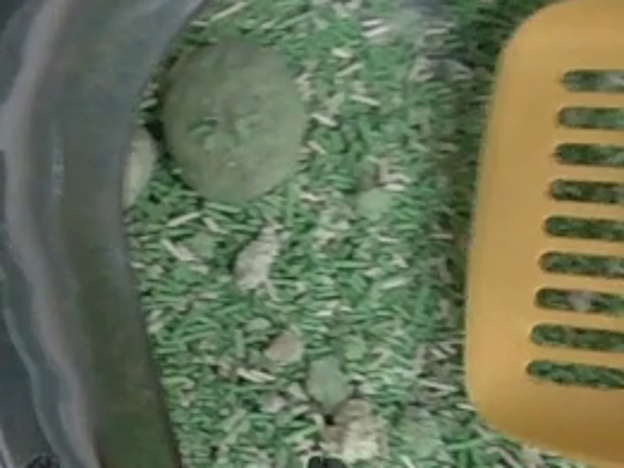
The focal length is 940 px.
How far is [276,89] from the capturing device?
8.46 inches

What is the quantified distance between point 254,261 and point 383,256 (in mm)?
33

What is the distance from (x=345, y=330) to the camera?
227 millimetres

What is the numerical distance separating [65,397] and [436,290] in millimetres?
111

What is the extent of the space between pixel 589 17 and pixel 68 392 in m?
0.142

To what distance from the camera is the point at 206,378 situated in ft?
0.699

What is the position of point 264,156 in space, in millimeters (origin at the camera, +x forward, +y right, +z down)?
(216, -11, -17)

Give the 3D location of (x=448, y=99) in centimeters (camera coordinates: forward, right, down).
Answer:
(25.0, 3.4, -3.3)

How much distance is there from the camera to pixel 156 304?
8.28 inches

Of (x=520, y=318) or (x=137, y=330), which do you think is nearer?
(x=137, y=330)

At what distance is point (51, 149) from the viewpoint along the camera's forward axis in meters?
0.141

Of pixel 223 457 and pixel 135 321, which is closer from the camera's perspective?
pixel 135 321

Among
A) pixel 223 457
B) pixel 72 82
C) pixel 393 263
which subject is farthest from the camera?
pixel 393 263

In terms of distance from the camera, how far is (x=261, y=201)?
22.6cm

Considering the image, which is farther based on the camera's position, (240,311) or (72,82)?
(240,311)

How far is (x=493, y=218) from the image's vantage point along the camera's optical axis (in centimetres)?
22.7

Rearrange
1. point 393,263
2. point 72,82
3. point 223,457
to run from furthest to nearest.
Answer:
point 393,263 → point 223,457 → point 72,82

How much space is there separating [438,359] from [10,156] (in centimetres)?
12.2

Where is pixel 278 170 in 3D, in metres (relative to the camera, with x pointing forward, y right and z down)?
(0.219, -0.008, -0.014)

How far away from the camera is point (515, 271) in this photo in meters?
0.228

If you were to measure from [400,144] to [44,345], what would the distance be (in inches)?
4.66

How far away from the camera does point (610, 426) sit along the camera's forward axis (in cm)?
21.2

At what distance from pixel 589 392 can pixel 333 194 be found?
2.96 inches
